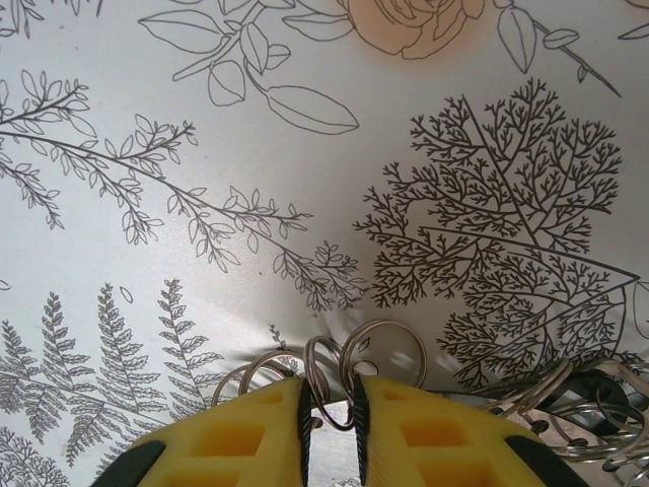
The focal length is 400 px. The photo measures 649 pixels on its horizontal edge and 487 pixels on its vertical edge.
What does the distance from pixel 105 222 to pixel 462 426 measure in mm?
94

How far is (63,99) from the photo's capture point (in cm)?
9.0

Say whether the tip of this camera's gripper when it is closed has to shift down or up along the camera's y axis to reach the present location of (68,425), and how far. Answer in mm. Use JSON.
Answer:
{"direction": "down", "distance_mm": 25}

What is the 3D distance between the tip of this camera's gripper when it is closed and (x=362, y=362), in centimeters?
1.5

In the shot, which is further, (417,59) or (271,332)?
(271,332)

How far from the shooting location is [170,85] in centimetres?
8.6

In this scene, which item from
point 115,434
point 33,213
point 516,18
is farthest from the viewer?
point 115,434

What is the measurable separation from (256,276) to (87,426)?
8.4 cm

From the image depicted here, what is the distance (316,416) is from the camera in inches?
4.47

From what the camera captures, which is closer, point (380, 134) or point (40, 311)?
point (380, 134)

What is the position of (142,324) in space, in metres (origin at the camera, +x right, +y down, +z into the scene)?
(-0.052, 0.023, 0.110)

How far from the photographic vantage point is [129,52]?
0.09 m

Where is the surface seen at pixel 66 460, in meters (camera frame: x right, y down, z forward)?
(-0.090, 0.075, 0.135)

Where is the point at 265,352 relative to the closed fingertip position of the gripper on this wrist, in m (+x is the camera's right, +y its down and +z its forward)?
(-0.018, -0.006, 0.015)

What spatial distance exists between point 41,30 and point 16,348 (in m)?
0.09

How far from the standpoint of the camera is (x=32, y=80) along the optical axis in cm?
9.0

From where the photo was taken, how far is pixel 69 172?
0.10 m

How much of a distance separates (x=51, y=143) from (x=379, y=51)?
0.08 m

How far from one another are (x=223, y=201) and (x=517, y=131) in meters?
0.07

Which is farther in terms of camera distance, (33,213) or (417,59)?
(33,213)

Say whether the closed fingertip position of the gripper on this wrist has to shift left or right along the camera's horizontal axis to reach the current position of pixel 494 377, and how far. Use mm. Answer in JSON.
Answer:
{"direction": "right", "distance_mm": 42}

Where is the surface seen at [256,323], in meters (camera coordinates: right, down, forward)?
(-0.019, 0.021, 0.105)

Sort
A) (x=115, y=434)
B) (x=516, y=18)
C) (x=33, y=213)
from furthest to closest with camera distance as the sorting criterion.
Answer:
(x=115, y=434) → (x=33, y=213) → (x=516, y=18)

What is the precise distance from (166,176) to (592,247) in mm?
99

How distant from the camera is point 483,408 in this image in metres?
0.10

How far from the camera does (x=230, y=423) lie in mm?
69

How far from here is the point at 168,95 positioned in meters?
0.09
